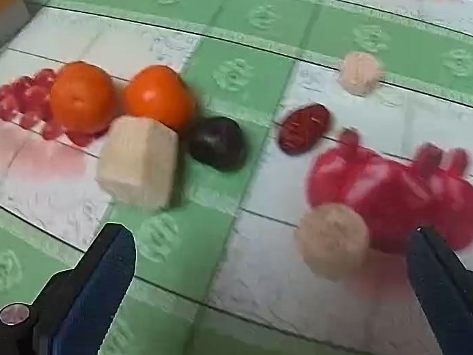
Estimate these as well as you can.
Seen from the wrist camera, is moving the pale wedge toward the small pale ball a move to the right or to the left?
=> right
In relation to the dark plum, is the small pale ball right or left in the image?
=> right
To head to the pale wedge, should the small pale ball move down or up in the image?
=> down
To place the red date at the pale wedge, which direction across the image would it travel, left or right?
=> left
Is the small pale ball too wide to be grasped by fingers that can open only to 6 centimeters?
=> no
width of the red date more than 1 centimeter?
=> yes
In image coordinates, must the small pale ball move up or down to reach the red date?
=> down
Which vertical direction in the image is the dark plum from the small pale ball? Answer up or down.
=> down
